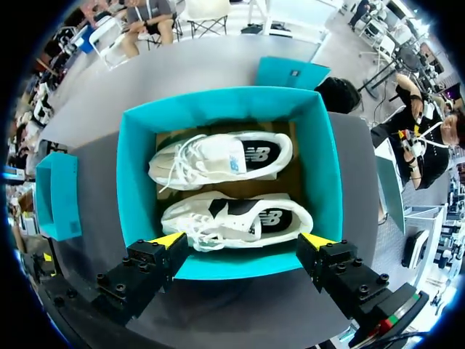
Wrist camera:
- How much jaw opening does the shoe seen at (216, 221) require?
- around 8.4 cm
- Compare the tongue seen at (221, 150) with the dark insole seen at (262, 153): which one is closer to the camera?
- the tongue
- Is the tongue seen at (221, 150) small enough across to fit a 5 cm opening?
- no
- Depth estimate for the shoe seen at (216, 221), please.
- around 23.9 cm
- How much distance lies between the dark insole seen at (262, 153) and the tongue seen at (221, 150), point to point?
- around 8.6 cm
